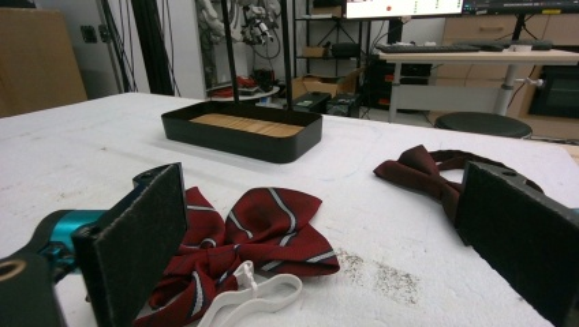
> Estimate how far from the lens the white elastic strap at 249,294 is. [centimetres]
Around 14.9 centimetres
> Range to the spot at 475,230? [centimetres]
Around 8.8 centimetres
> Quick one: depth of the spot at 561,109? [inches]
Around 77.7 inches
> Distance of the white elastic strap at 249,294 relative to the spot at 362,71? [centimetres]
Around 276.7 centimetres
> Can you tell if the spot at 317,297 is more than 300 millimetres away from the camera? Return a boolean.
False
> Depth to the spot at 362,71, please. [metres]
Around 2.672 metres
